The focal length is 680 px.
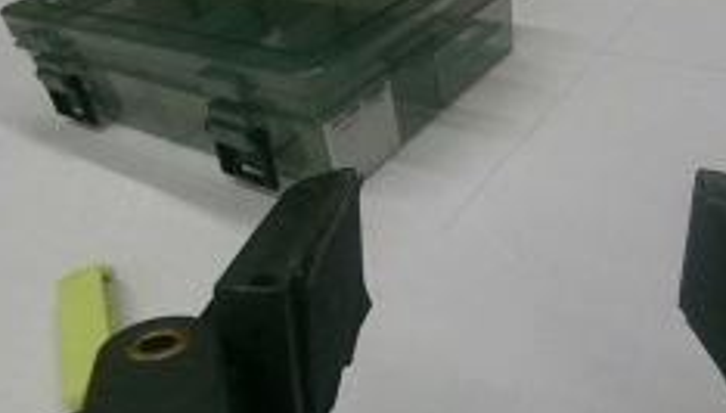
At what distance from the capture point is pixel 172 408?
2.52 inches

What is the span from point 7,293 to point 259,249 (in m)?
0.20

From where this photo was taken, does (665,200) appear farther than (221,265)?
No

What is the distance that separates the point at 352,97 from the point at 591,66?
120 mm

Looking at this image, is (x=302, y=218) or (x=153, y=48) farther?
(x=153, y=48)

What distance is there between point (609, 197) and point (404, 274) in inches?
2.91

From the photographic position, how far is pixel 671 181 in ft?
0.71

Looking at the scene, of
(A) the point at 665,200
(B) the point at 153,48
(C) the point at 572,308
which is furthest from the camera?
(B) the point at 153,48

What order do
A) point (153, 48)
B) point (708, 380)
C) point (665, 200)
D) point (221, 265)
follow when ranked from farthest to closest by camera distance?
point (153, 48)
point (221, 265)
point (665, 200)
point (708, 380)

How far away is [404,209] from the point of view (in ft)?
0.77

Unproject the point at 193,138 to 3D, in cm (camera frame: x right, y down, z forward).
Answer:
(-6.7, -2.8, 29.0)

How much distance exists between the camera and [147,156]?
0.30m

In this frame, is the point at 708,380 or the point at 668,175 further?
the point at 668,175

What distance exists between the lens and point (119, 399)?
0.07 meters

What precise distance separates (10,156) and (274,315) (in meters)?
0.29

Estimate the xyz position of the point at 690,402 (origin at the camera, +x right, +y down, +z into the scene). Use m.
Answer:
(0.079, 0.048, 0.153)

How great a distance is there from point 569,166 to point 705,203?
150 millimetres

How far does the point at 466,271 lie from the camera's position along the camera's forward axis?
20.4 cm

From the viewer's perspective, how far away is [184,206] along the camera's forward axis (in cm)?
26.5

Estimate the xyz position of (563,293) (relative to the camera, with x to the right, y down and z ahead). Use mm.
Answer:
(58, 25, 189)

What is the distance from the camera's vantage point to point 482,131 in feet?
0.86

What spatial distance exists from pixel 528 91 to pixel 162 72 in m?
0.14

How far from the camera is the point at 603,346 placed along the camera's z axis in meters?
0.17
